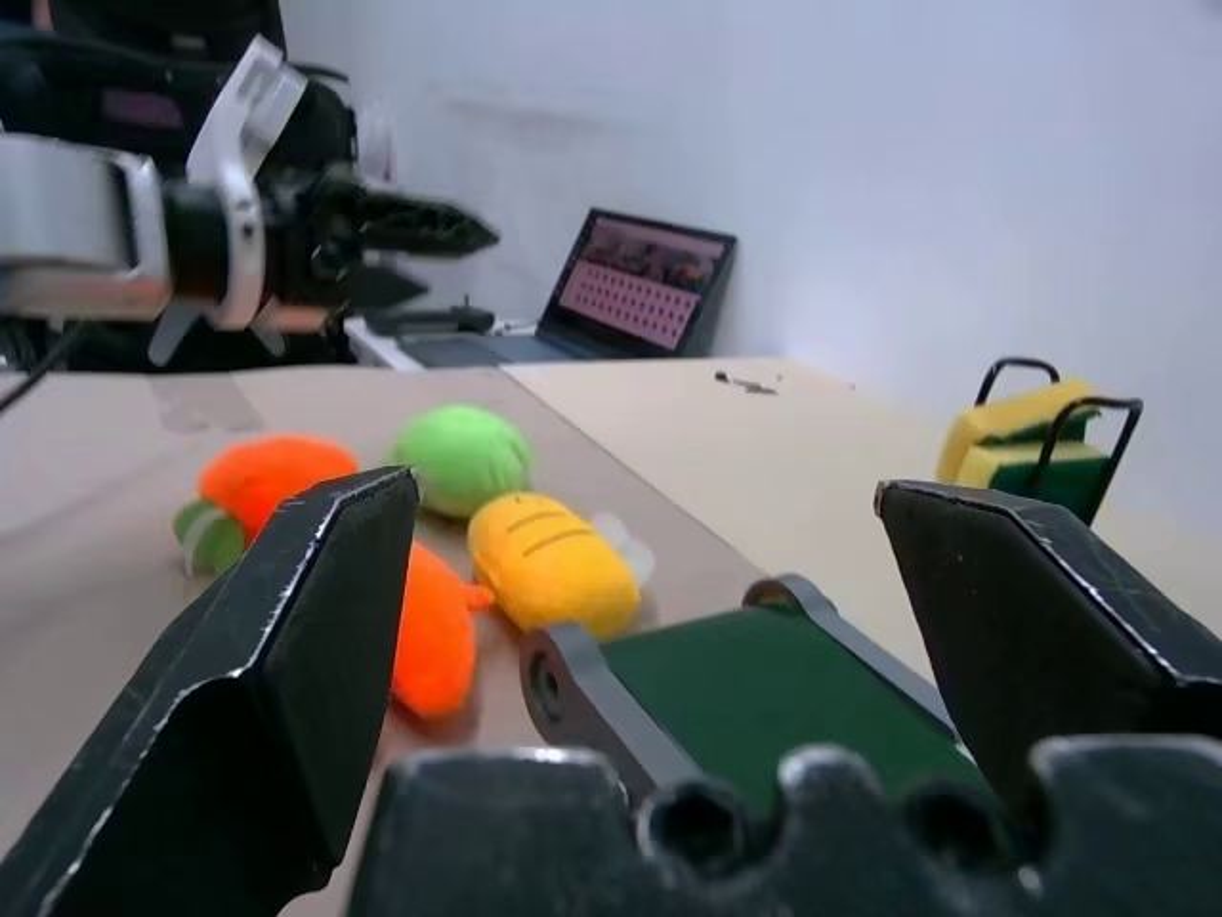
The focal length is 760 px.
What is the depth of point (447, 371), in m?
0.726
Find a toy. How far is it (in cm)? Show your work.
Position in the image: (258, 486)
Edge pixels: (180, 543), (319, 439)
Apparent span = sqrt((319 - 180)^2 + (543 - 439)^2) = 174 px
True span ≈ 8.1 cm
Depth = focal length * true span / apparent span = 760 * 8.1 / 174 = 35.4 cm
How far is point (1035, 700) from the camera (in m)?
0.071
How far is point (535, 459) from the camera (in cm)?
57.5
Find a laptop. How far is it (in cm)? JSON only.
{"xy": [634, 283], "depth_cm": 109.5}
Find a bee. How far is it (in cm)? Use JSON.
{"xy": [548, 560], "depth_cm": 34.6}
